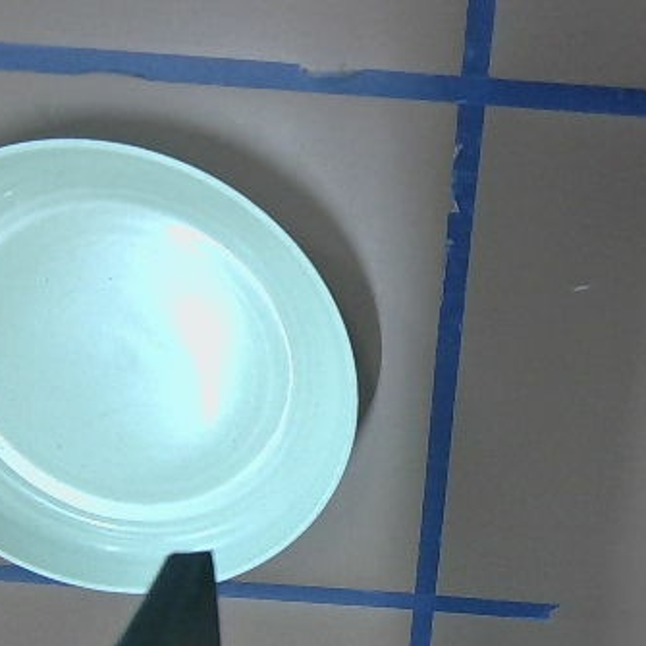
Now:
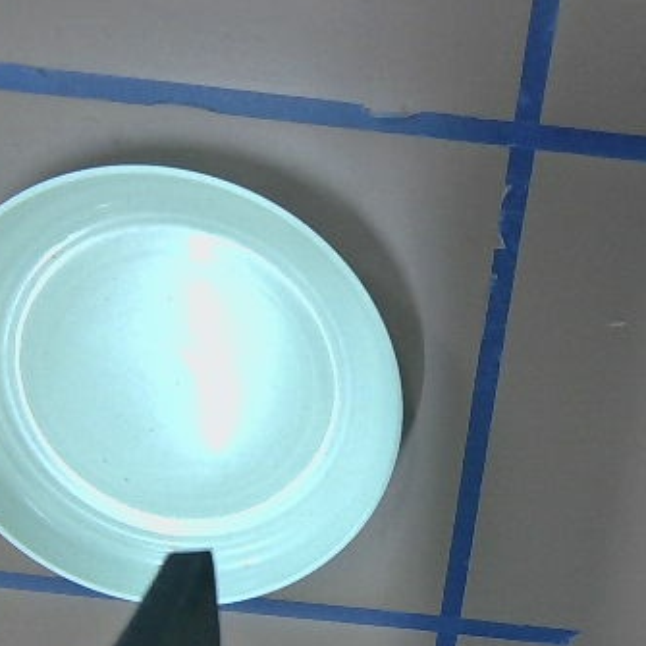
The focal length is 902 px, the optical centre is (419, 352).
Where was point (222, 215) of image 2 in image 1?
[157, 187]
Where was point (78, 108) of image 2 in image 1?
[1, 81]
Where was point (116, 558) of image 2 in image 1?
[76, 545]
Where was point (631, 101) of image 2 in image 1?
[585, 48]
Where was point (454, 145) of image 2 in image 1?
[398, 104]
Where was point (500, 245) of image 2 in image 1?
[454, 209]
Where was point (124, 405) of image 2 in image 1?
[73, 390]
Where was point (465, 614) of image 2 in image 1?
[440, 590]
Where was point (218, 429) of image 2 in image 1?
[172, 410]
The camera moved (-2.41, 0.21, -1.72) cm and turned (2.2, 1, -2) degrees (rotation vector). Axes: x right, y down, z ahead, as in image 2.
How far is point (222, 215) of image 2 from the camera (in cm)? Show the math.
Match in image 1: (157, 187)
Lens distortion: small
Without the rotation = (157, 187) rotated by (-2.2, -1, 2) degrees = (147, 213)
Disparity in x = 147 - 222 = -75 px
Pixels from centre = 147 - 419 = -272 px
Depth = (focal length · move right - pixels from centre · move ahead) / disparity = (902 · (-2.41) - (-272) · (-1.72)) / (-75) = (-2173.82 - 467.84) / (-75) = -2641.66 / (-75) = 35.2 cm
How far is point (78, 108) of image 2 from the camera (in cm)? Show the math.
Match in image 1: (1, 81)
Lens distortion: small
Without the rotation = (1, 81) rotated by (-2.2, -1, 2) degrees = (-4, 102)
Disparity in x = -4 - 78 = -82 px
Pixels from centre = -4 - 419 = -423 px
Depth = (focal length · move right - pixels from centre · move ahead) / disparity = (902 · (-2.41) - (-423) · (-1.72)) / (-82) = (-2173.82 - 727.56) / (-82) = -2901.38 / (-82) = 35.4 cm
